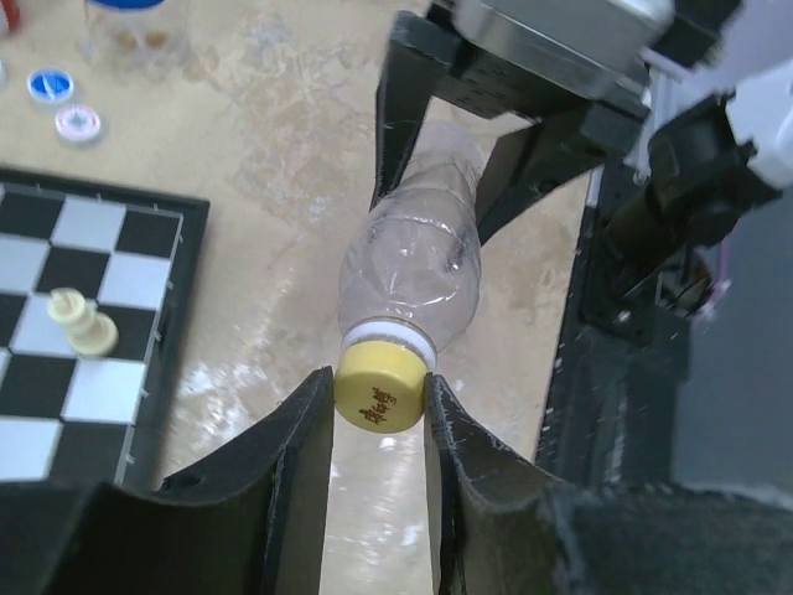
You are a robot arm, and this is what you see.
**If the image is given a quarter turn counterclockwise, would the bottle near (411, 267) end up above or below the white cap near (78, 123)?**
above

**If this scene were split into depth-ordered layers for compositing, would the layer for the bottle near (411, 267) sit below the layer for the white cap near (78, 123)?**
no

**If you slide a sheet of paper down over the printed photo from its top edge, which of the bottle near (411, 267) or the white cap near (78, 123) gets hidden first?**
the white cap

**Would lifting the white cap near (78, 123) straight up in the picture leave it on the left side of the image?**
yes

